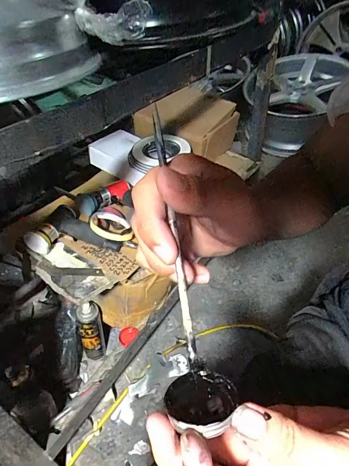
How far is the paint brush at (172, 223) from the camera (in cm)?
18.8
